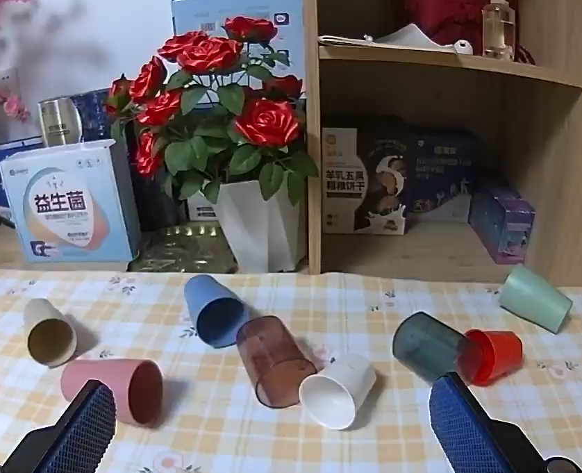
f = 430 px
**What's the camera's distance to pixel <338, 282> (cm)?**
67.2

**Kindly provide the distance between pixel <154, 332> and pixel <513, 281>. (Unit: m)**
0.523

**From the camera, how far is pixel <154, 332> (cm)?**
57.1

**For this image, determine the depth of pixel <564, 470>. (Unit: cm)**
6.3

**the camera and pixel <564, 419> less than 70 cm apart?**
yes

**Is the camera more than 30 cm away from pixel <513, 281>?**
yes

